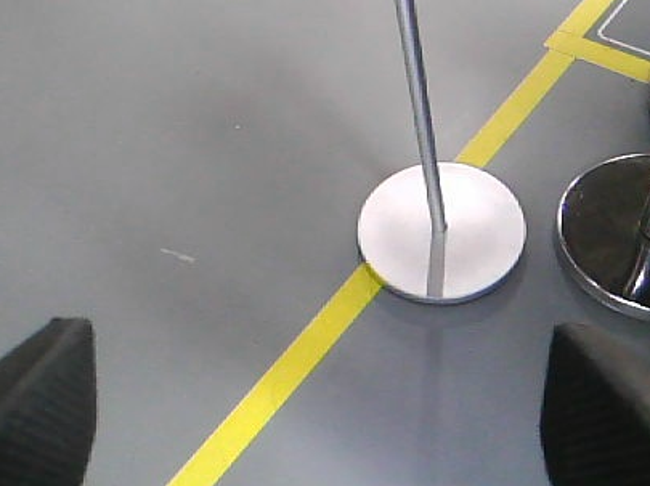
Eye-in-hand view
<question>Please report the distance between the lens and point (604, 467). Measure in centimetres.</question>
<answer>Approx. 9.2 centimetres</answer>
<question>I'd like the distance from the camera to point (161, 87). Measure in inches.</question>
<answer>Approx. 65.3 inches</answer>
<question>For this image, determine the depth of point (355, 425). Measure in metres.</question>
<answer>Approx. 1.193 metres</answer>
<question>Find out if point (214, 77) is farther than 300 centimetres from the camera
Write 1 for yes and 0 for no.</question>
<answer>0</answer>
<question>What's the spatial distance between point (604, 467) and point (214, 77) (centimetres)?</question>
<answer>Approx. 162.0 centimetres</answer>
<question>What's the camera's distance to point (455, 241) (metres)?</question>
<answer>Approx. 1.317 metres</answer>
